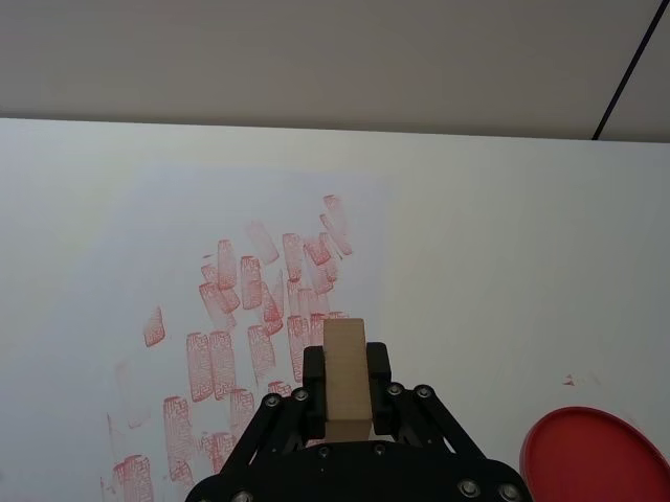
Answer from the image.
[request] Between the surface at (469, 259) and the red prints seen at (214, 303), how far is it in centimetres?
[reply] About 16 cm.
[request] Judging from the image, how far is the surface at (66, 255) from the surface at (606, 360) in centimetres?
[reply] About 34 cm.
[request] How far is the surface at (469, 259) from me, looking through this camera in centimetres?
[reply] About 26 cm.
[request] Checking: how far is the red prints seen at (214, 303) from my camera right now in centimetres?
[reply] About 25 cm.
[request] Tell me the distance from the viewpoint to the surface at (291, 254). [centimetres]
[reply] About 27 cm.
